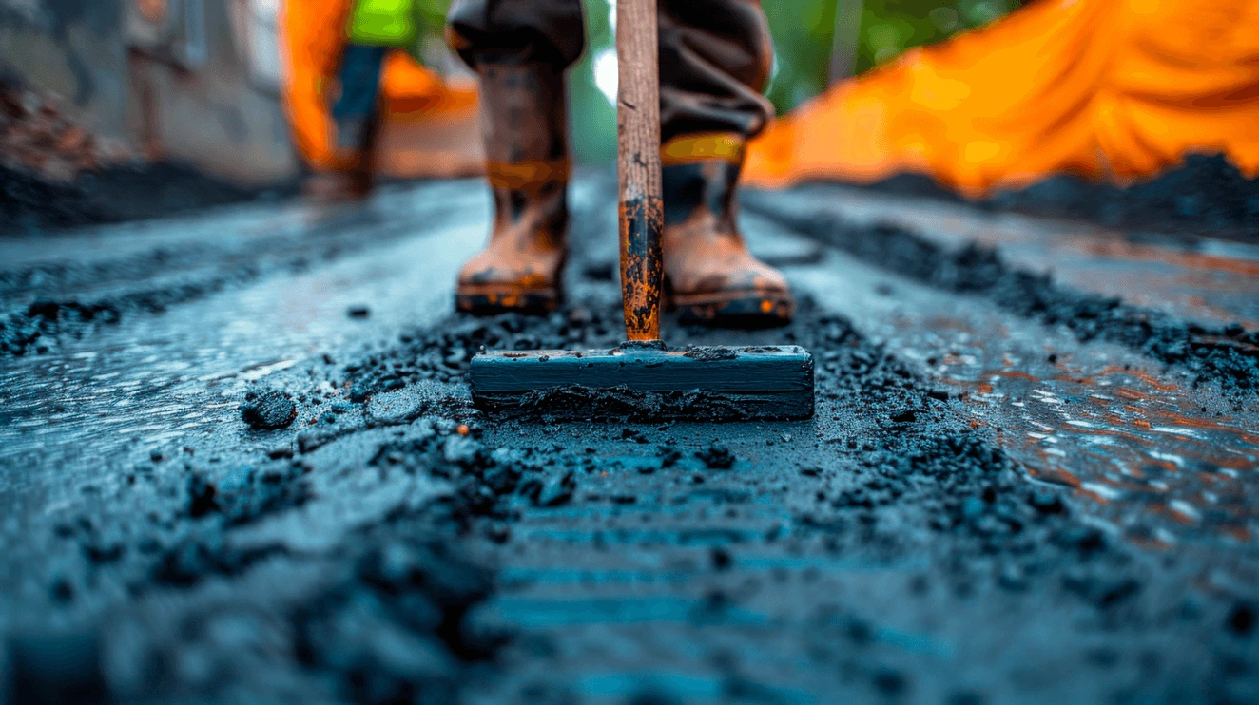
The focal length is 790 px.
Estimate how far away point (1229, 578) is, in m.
0.489
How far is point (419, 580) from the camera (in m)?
0.487
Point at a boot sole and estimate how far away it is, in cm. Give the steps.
Pixel: (734, 309)
Endpoints: (668, 306), (795, 310)
Span in the image = sqrt((795 - 668)**2 + (310 - 306)**2) = 127 px
Real span ~ 15.3 cm
Depth = focal length * real span / span in the image = 790 * 15.3 / 127 = 95.2 cm
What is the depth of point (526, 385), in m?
0.700
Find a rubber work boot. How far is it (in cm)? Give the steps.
Pixel: (520, 194)
Endpoints: (513, 310), (531, 63)
Span in the image = sqrt((531 - 513)**2 + (310 - 63)**2) = 248 px
Real span ~ 33.7 cm
Depth = focal length * real span / span in the image = 790 * 33.7 / 248 = 107.4 cm
